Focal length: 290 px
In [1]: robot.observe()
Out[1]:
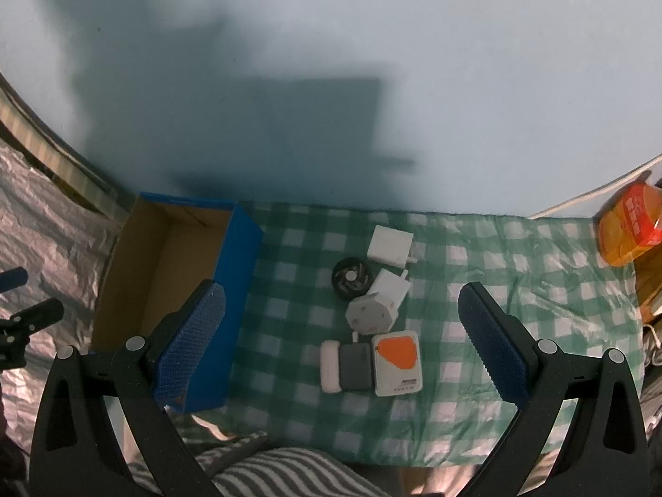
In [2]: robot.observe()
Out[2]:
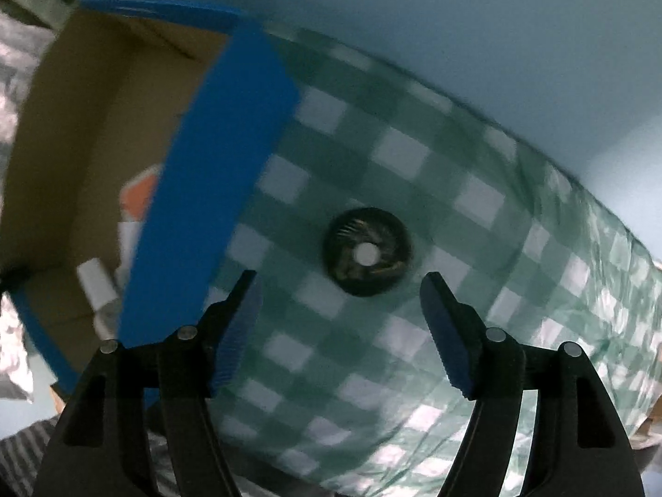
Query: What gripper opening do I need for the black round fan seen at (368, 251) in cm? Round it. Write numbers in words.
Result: six centimetres
